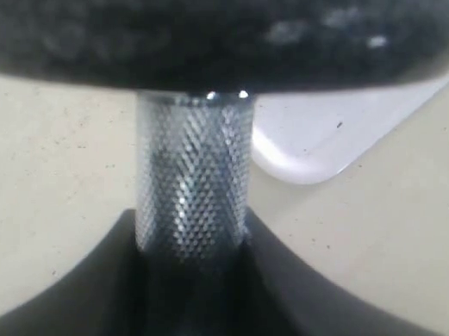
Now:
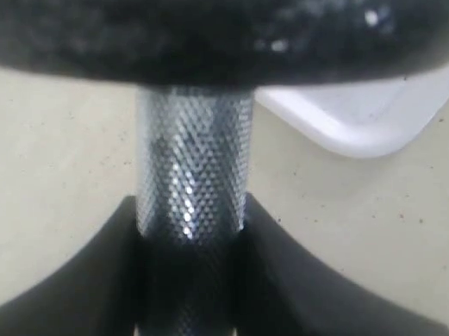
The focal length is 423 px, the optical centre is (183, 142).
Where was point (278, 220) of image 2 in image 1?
hidden
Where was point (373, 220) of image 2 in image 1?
[289, 237]
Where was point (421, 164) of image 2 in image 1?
[337, 198]
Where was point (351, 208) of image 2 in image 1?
[273, 224]
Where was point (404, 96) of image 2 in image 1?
[335, 140]
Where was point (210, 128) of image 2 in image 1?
moved
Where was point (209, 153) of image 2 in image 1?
moved
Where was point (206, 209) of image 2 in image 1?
moved
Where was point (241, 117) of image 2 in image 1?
moved
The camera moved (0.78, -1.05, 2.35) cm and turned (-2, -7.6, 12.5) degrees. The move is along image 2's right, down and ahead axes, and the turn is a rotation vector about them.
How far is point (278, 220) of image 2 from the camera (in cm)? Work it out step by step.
In image 1: hidden, so can't triangulate
Depth: about 22.4 cm
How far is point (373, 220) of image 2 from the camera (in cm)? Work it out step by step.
In image 1: (289, 237)
Lens distortion: small
With the camera's turn undone = (289, 237) rotated by (2, 7.6, -12.5) degrees = (367, 193)
Disparity in y = 193 - 220 = -27 px
Pixels from centre = 193 - 142 = 51 px
Depth = (focal length * move down - pixels from centre * move ahead) / disparity = (423 * (-1.05) - 51 * 2.35) / (-27) = (-444.15 - 119.85) / (-27) = -564 / (-27) = 20.9 cm
